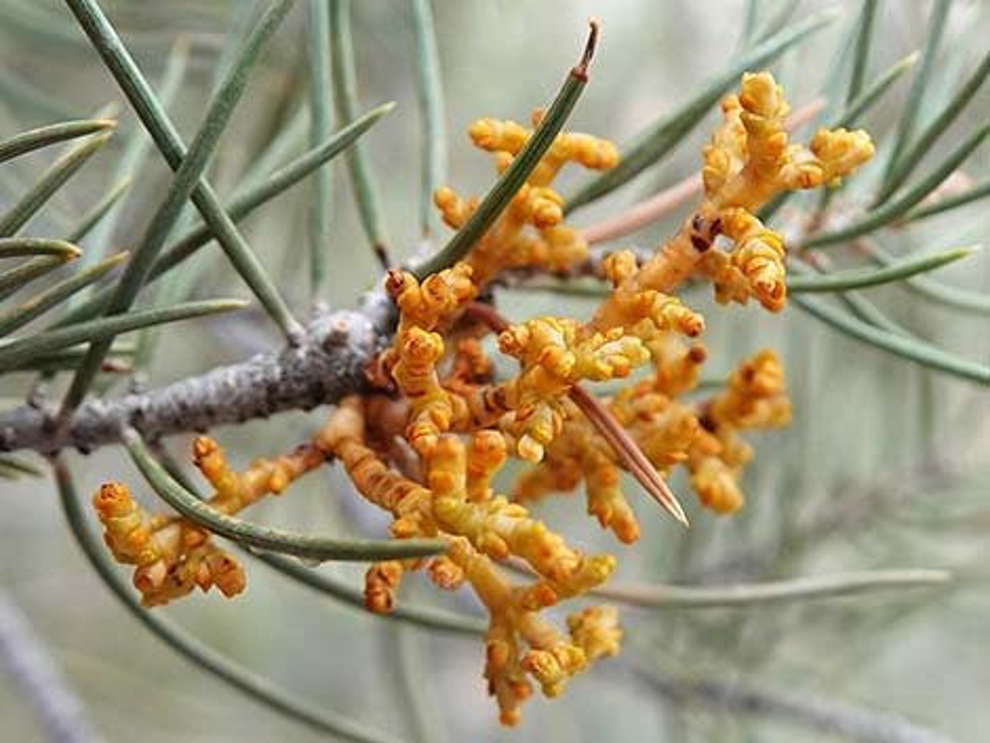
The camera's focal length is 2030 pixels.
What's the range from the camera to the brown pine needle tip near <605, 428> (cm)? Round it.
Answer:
14 cm
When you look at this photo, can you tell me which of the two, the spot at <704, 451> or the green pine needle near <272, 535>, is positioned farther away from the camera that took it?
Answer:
The spot at <704, 451>
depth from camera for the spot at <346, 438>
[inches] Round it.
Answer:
6 in
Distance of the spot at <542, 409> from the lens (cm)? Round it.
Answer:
13 cm
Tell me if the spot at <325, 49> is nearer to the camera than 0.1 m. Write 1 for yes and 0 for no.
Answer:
0
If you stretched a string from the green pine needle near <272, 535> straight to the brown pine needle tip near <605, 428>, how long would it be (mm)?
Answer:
28 mm
